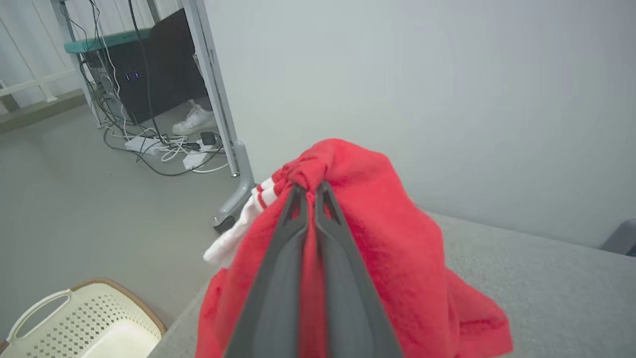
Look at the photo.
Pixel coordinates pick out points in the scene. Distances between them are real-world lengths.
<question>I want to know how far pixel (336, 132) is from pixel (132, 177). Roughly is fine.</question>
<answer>~1.00 m</answer>
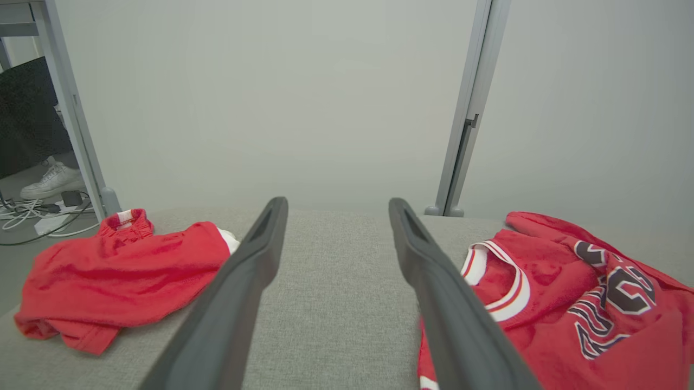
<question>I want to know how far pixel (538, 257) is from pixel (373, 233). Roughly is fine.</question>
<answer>~0.21 m</answer>
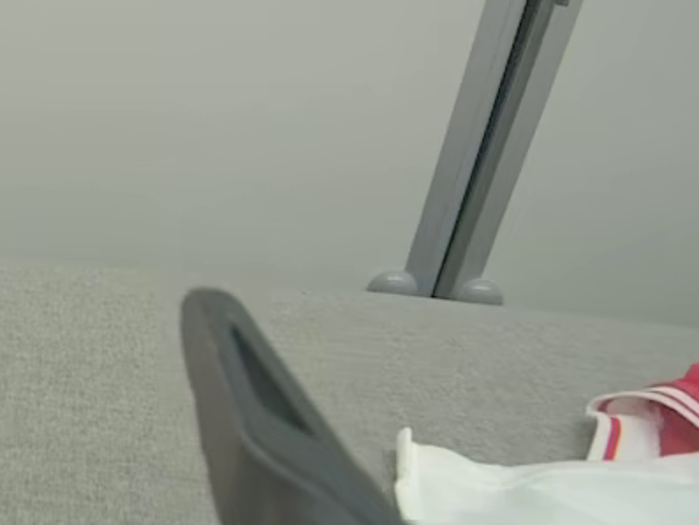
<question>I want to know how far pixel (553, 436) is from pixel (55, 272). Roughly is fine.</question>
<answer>~0.22 m</answer>
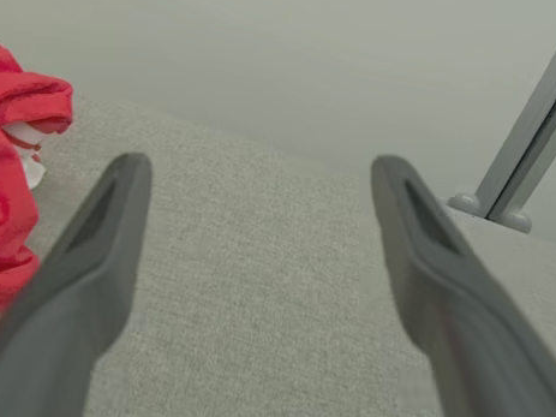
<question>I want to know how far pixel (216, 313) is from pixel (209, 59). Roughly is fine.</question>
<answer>~0.47 m</answer>
